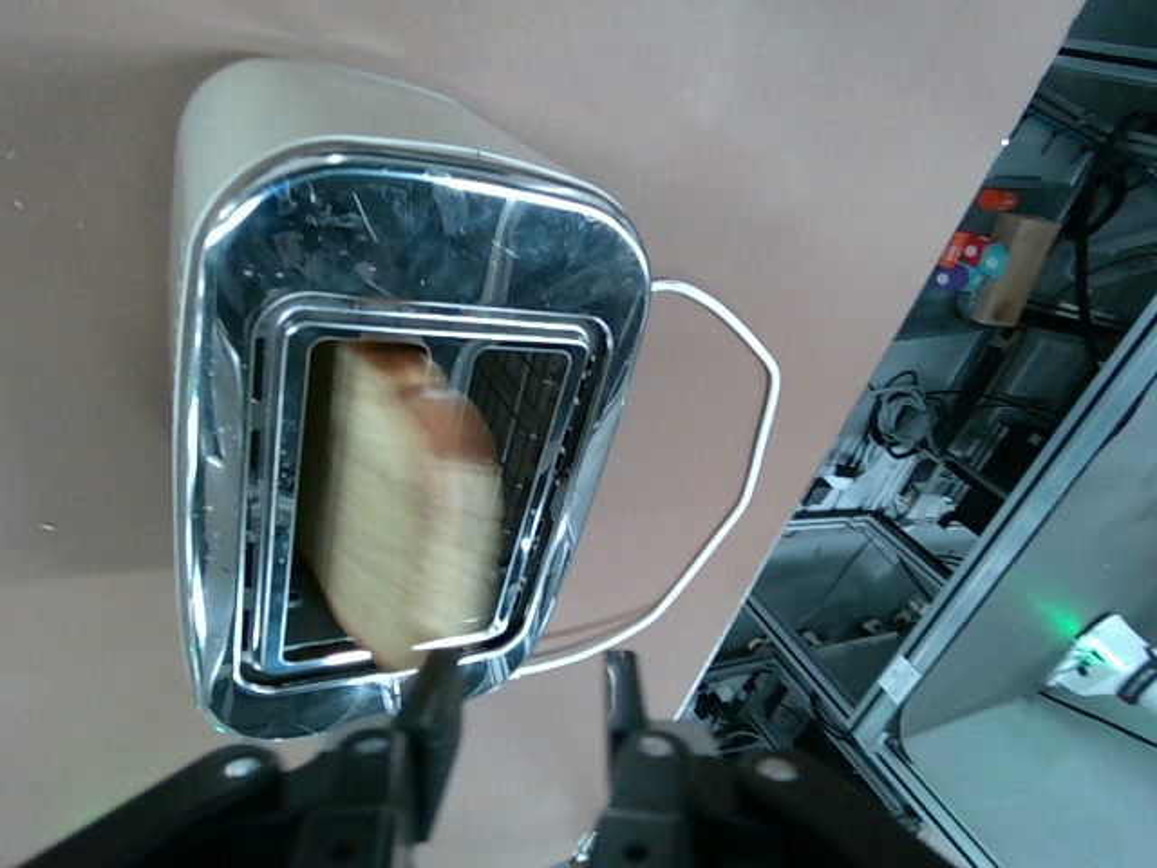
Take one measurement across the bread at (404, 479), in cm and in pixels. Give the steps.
True size ≈ 11.3 cm
Opposite edges: (387, 670), (416, 347)
Size in pixels = √((416 − 387)² + (670 − 347)²) = 324 px
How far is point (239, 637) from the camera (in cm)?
25.6
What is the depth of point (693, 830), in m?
0.10
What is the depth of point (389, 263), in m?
0.20
